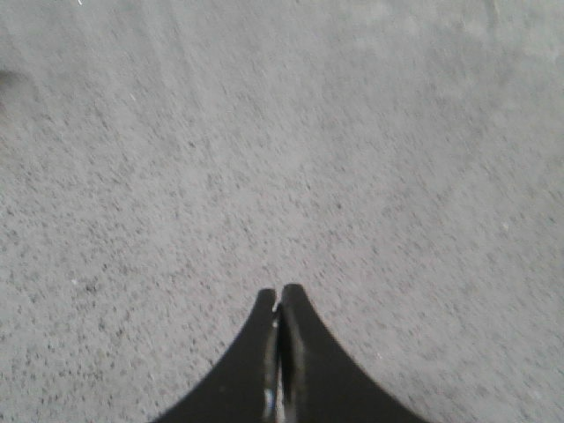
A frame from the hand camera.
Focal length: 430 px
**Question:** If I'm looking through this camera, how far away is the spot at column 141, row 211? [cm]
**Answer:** 29.7 cm

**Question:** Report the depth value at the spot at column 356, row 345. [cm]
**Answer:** 24.0 cm

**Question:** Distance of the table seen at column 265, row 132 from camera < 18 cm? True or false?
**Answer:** false

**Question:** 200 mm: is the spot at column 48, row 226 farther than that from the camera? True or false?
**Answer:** true

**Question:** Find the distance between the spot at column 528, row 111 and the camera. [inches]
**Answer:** 15.2 in

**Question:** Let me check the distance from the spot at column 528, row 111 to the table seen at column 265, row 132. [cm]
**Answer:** 23.3 cm

